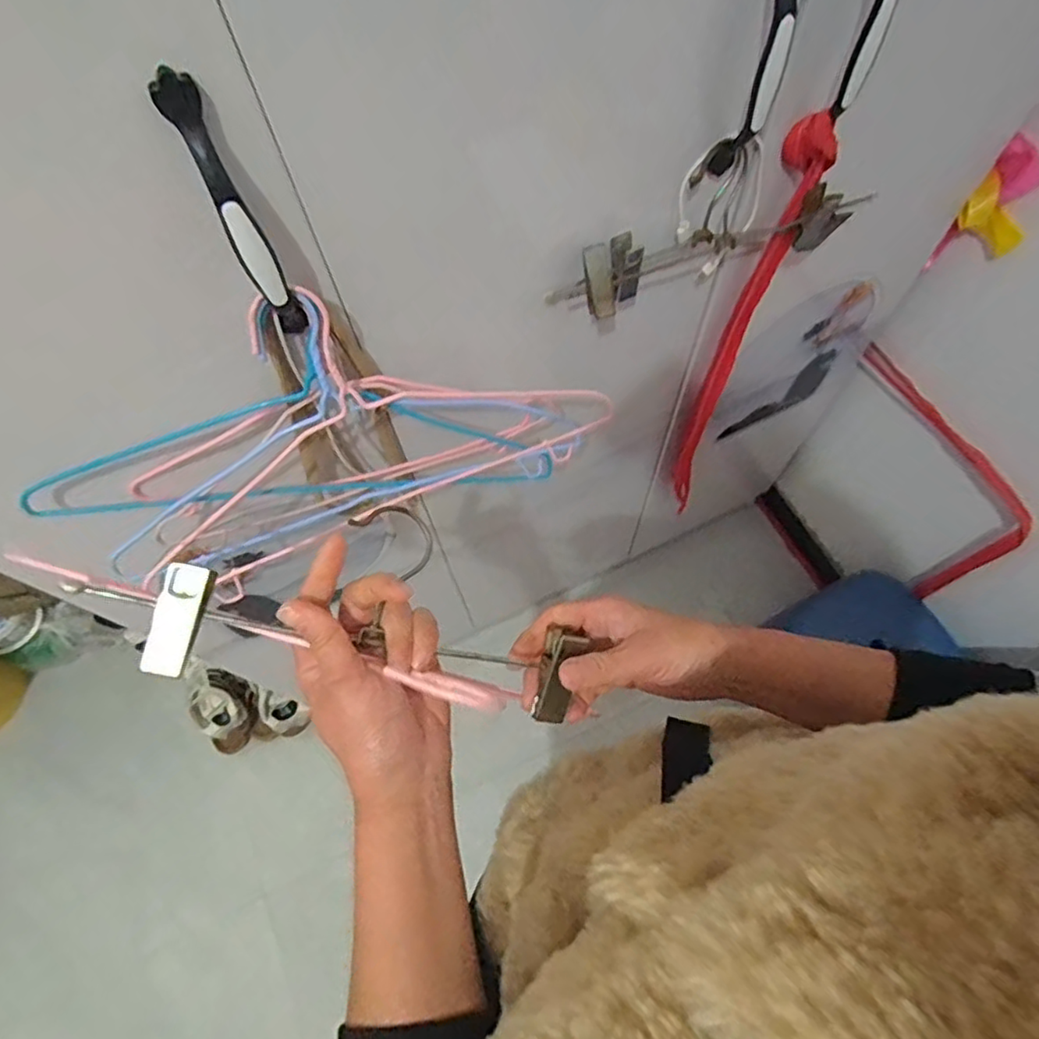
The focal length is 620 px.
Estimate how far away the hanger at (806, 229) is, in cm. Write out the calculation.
Opposite edges: (547, 304), (871, 193)
Real size ≈ 31.5 cm
Size in pixels = √((871 - 547)² + (304 - 193)²) = 342 px
Distance from the camera = focal length × real size / size in pixels = 620 × 31.5 / 342 = 57.1 cm
